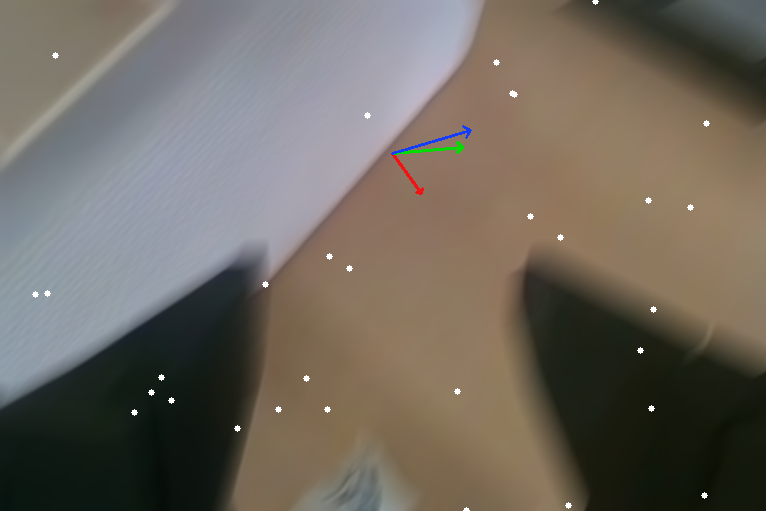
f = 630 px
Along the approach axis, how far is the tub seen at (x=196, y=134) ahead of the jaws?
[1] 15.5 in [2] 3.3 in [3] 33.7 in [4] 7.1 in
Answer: 2
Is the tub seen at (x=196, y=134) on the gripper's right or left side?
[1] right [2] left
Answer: 2
